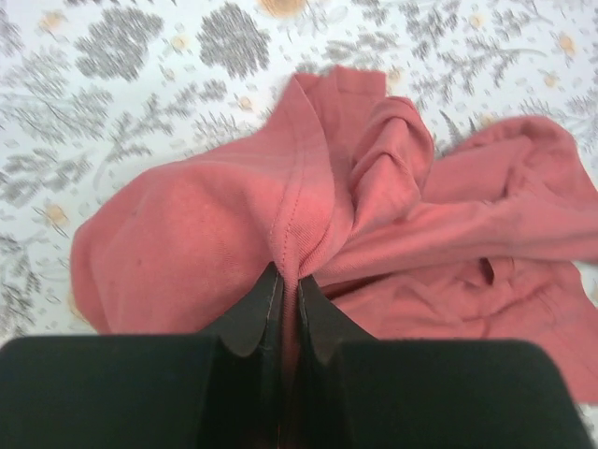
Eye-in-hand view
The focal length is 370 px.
Question: Out of the spot at [556, 83] and the spot at [275, 201], which one is the farther away? Tell me briefly.
Answer: Farther: the spot at [556, 83]

Question: Distance of the spot at [340, 95] from the lens? Measure in inches. A rough figure will do. Tell me briefly.
Answer: Somewhere near 12 inches.

Question: Depth-wise, how much farther is the spot at [187, 280] than the spot at [311, 320]? Measure in inches. A rough figure will do. Answer in a sentence.
Answer: The spot at [187, 280] is farther by 3 inches.

Question: What is the direct line distance between the spot at [532, 83] and the spot at [556, 83]? Measure in inches. A rough figure will do. Tell me briefly.
Answer: 1 inch or so.

Question: Compare the depth of the spot at [532, 83] and the spot at [287, 285]; which is closer to the camera? Answer in a sentence.
Answer: I'd say the spot at [287, 285].

